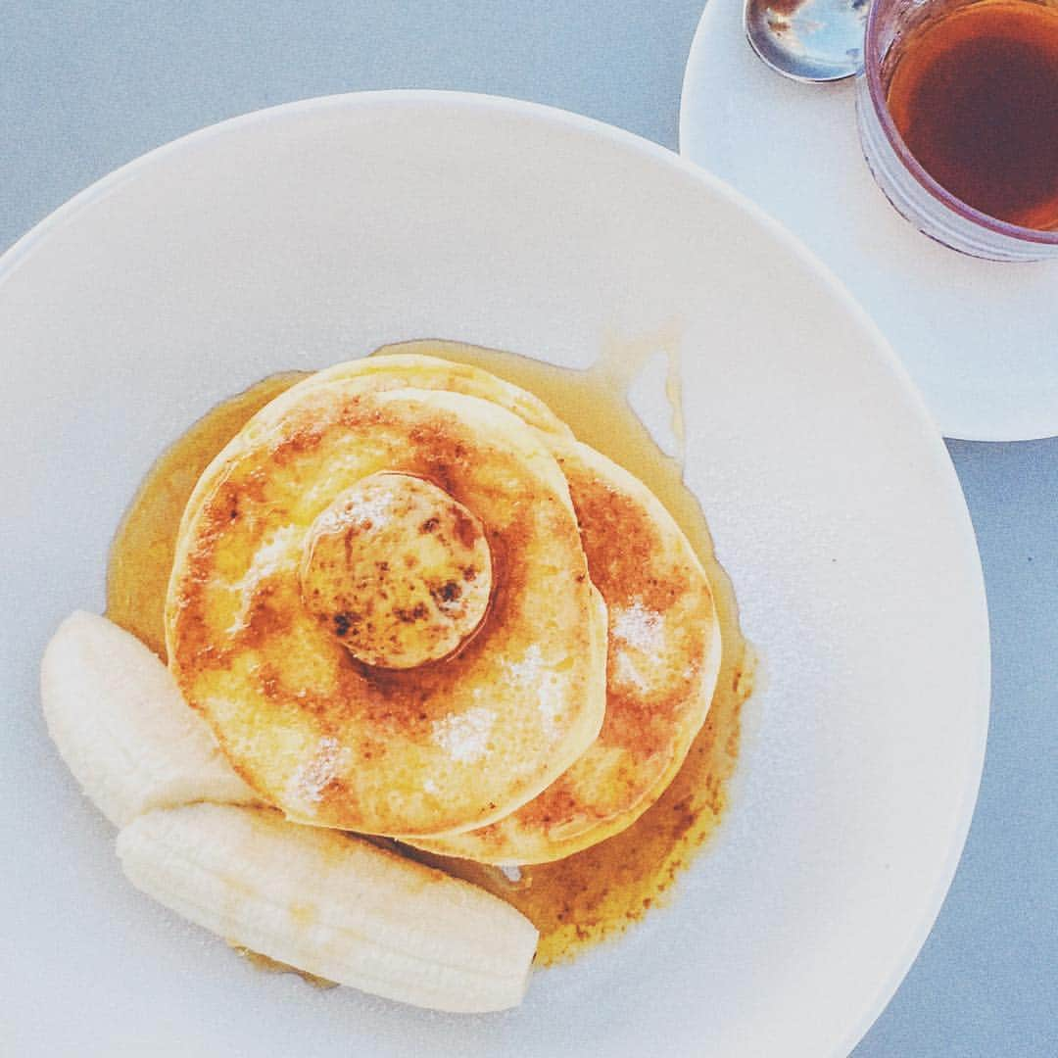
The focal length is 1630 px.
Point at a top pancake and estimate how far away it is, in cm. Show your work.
Pixel: (306, 662)
Opposite edges: (331, 370), (441, 832)
Size in the image = sqrt((441 - 331)^2 + (832 - 370)^2) = 475 px
Real size: about 11.0 cm
Distance = focal length * real size / size in the image = 1630 * 11.0 / 475 = 37.7 cm
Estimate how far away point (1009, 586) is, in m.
0.451
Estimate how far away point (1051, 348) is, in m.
0.422
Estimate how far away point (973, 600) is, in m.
0.409
